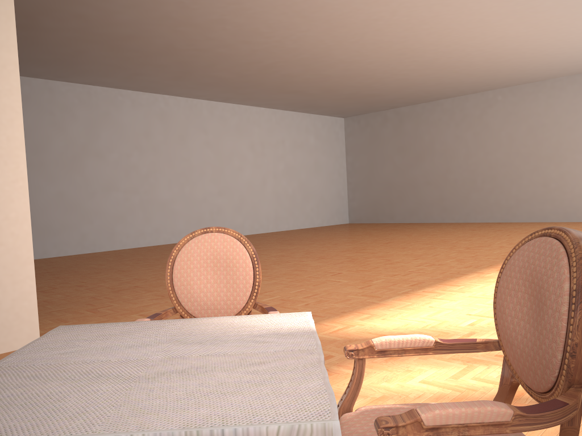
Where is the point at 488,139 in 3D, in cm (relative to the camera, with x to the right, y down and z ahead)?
(602, -259, 1536)

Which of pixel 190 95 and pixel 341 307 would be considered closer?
pixel 341 307

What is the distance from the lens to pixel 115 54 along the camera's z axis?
9.72 metres

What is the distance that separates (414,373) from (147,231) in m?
11.2

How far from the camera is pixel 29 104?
1106 cm

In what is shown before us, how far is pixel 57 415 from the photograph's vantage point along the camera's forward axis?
86cm

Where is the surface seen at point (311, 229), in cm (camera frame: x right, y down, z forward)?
(68, 18, 1661)

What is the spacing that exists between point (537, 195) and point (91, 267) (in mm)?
12110

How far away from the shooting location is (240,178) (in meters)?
15.4

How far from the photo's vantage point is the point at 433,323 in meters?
3.93

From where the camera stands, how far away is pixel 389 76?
12767 millimetres

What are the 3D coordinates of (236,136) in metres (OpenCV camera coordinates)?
(-1.66, -2.66, 15.28)

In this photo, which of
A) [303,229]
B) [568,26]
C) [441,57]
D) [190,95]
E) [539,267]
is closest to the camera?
[539,267]

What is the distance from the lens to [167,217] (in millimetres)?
13554

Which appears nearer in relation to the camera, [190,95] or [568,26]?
[568,26]

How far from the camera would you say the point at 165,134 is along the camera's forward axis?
1351 cm

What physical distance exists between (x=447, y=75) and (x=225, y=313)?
1249 centimetres

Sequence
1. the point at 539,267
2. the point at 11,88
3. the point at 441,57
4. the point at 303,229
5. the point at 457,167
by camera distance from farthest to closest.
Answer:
the point at 303,229, the point at 457,167, the point at 441,57, the point at 11,88, the point at 539,267

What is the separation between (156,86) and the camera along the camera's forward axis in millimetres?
12452

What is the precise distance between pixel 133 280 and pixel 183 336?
616 cm

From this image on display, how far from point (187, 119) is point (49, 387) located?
13629 mm

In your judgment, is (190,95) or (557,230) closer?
(557,230)

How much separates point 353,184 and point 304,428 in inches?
727
